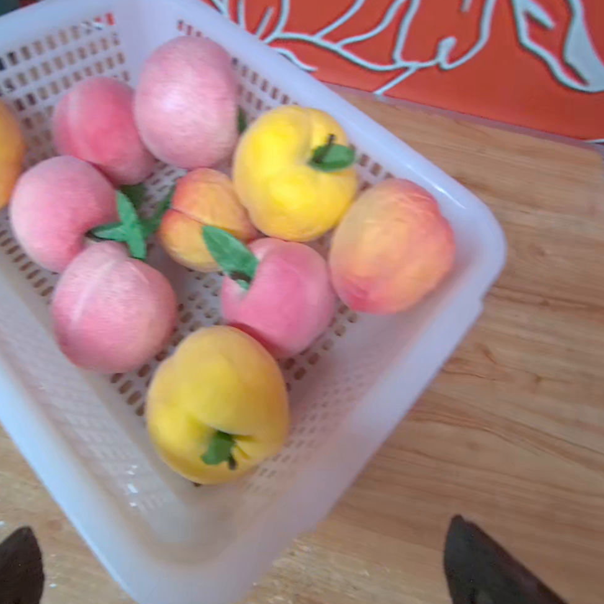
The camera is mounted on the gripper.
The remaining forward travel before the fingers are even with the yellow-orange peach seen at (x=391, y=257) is 15.5 cm.
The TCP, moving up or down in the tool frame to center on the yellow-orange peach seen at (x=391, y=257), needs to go 0.9 cm up.
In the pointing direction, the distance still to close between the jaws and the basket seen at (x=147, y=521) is 5.6 cm.
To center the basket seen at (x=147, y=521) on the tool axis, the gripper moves 4.1 cm to the left and 6.3 cm down.
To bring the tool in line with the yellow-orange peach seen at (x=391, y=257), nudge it right.
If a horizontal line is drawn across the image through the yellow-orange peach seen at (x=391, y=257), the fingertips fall below it.
